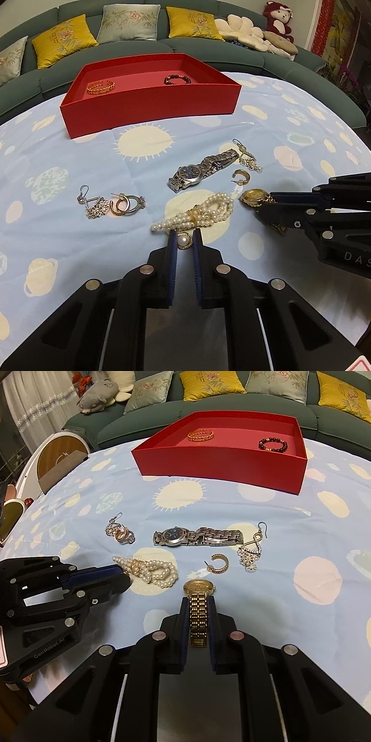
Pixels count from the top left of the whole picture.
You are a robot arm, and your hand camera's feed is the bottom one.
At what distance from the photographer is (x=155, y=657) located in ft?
0.216

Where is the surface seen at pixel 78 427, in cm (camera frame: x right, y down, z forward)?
(-85.7, -98.4, 89.3)

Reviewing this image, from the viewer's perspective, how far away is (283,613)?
0.363ft

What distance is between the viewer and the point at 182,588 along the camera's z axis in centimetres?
13.7

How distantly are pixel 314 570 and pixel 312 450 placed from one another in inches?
10.58

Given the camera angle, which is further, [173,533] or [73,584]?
[173,533]

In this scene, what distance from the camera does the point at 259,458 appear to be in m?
0.156

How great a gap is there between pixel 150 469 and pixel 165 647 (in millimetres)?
250

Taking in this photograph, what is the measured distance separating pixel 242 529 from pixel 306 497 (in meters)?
0.099

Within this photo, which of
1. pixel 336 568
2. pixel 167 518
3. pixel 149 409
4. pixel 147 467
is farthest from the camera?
pixel 149 409

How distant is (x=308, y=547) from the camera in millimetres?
132

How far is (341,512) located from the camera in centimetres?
14.0

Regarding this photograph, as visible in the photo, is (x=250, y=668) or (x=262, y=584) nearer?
(x=250, y=668)

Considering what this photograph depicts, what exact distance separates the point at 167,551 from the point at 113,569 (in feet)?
0.176

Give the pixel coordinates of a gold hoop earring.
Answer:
[220,563]

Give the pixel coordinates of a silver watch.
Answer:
(197, 537)

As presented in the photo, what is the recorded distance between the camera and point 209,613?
99mm

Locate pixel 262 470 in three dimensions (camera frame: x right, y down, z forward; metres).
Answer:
(0.085, -0.097, 0.168)

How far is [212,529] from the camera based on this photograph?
165 mm

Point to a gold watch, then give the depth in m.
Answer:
[198,599], 0.120 m
